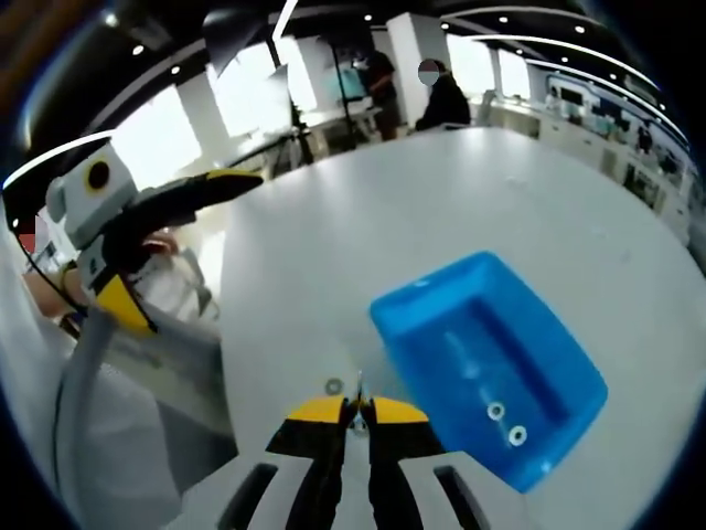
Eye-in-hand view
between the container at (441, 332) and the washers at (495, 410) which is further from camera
The container
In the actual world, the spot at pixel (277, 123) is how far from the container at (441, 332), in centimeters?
Approximately 81.6 centimeters
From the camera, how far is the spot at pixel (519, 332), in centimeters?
Approximately 16.6 centimeters
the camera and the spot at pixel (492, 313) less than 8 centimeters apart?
No
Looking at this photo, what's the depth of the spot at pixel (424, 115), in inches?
Approximately 55.6 inches
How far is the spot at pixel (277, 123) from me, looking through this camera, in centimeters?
Approximately 63.8 centimeters
